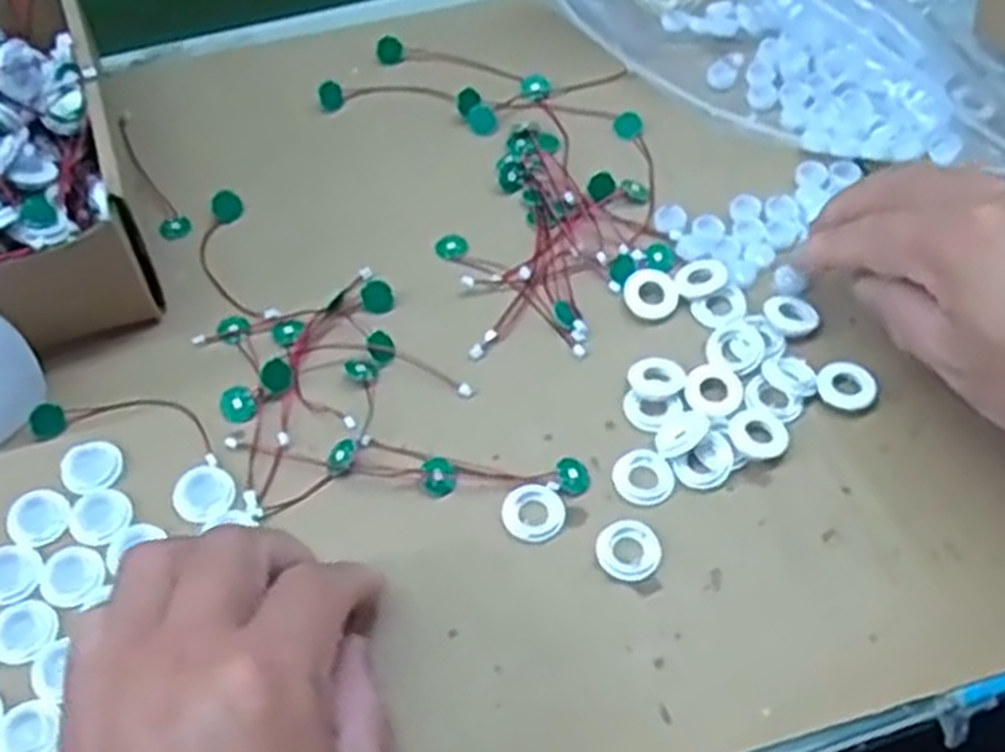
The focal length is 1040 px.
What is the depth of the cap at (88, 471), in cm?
40.8
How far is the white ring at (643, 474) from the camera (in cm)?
40.2
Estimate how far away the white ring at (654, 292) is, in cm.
44.7
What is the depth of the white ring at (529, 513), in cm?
39.4
